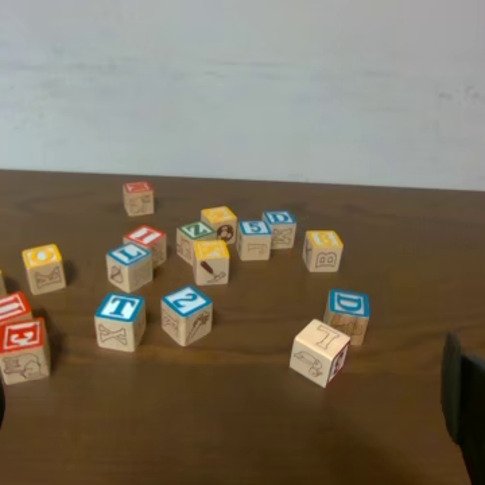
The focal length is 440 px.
Estimate the straight-line distance from the gripper tips to the pale block at <321, 344>. Measure in inches.
8.9 inches
